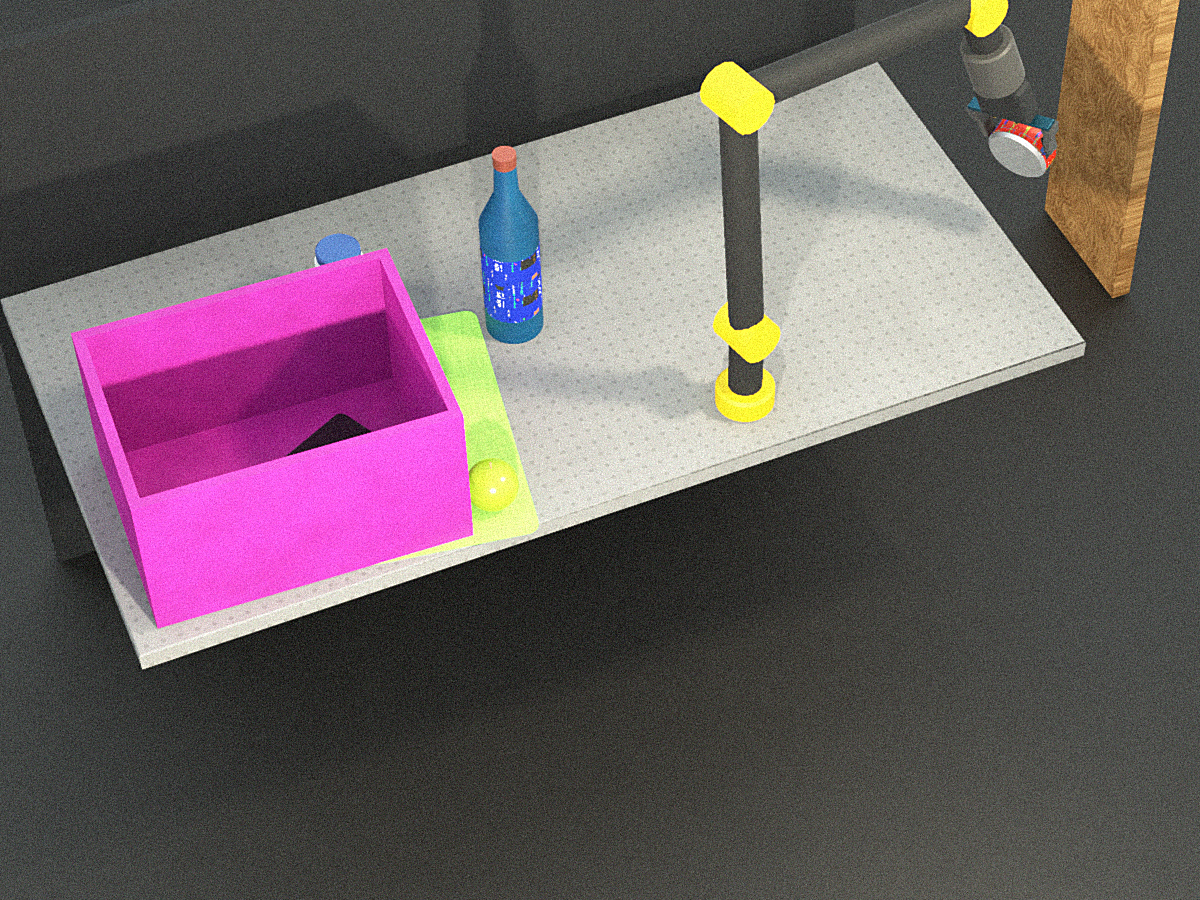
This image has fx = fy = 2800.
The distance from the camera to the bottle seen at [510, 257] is 3.54 meters.
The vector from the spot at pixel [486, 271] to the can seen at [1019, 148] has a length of 0.70 meters.
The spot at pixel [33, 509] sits 4.29 meters from the camera.
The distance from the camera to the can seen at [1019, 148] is 3.60 meters.
